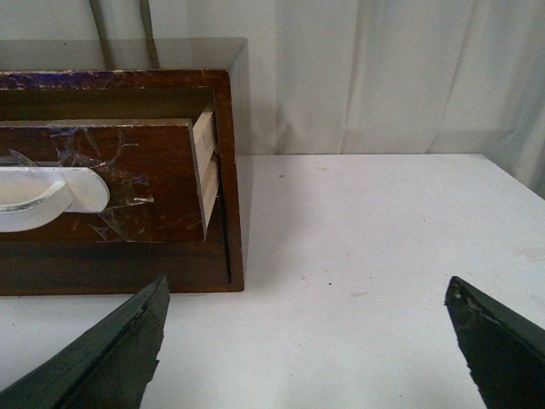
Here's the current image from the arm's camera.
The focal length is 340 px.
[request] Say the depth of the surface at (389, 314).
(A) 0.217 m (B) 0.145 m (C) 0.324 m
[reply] (C) 0.324 m
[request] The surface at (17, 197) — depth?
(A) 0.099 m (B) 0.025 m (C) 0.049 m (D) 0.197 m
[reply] (D) 0.197 m
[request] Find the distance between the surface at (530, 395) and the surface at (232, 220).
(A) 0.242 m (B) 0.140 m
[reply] (A) 0.242 m
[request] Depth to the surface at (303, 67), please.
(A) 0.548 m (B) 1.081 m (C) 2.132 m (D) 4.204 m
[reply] (A) 0.548 m
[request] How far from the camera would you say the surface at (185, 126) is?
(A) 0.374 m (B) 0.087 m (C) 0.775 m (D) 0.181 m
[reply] (D) 0.181 m
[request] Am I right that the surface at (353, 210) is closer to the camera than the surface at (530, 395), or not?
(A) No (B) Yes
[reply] (A) No
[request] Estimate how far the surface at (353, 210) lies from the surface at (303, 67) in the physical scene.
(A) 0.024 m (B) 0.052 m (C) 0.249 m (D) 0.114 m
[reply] (C) 0.249 m
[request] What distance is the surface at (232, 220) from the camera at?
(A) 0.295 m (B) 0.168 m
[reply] (A) 0.295 m
